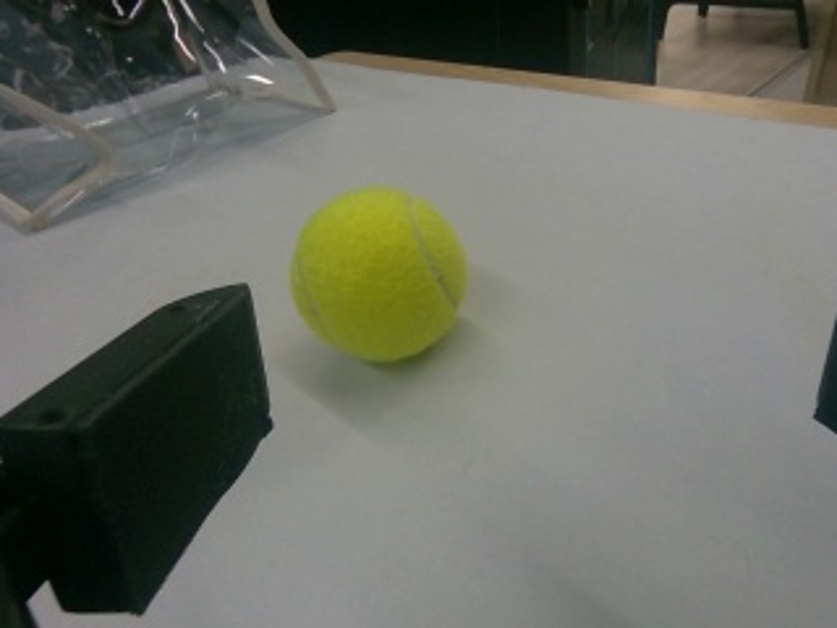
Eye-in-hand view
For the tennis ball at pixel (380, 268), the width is 6.2cm.
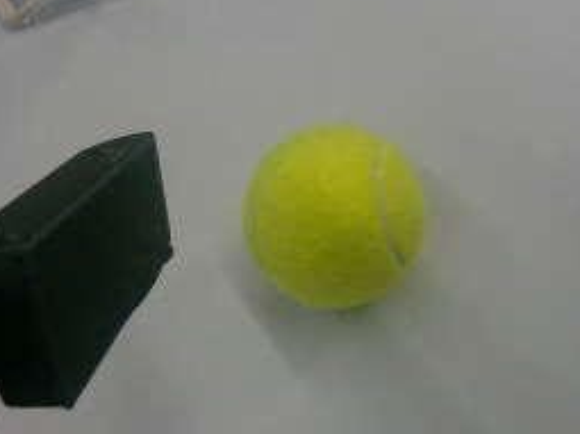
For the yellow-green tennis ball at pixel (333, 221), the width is 6.1cm.
